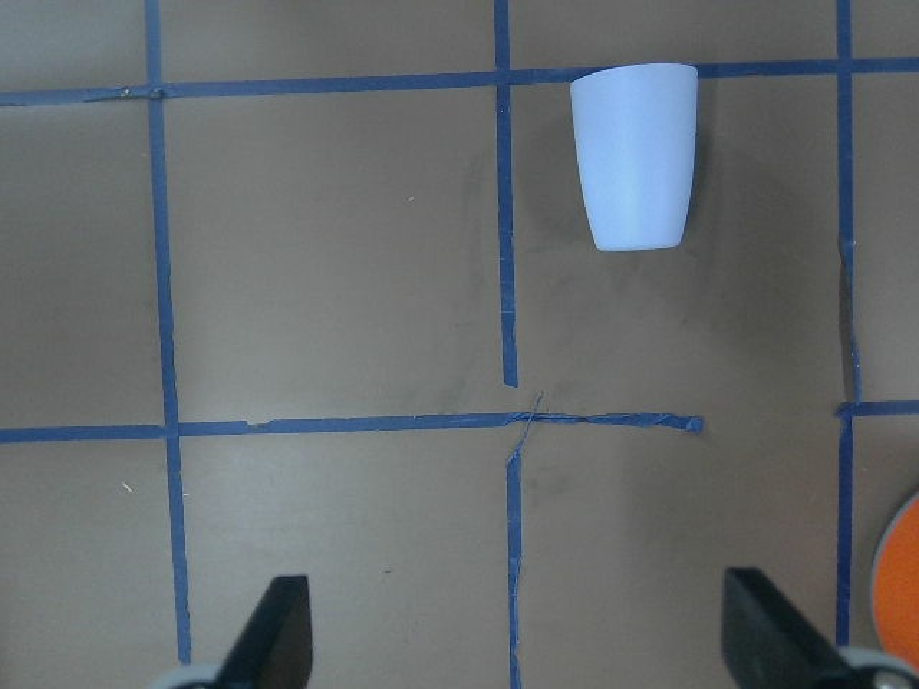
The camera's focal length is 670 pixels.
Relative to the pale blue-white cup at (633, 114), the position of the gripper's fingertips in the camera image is lower.
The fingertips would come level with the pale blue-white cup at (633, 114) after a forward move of 25.6 cm.
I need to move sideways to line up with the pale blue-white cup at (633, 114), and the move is 8.8 cm right.
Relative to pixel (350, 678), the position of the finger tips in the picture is higher.
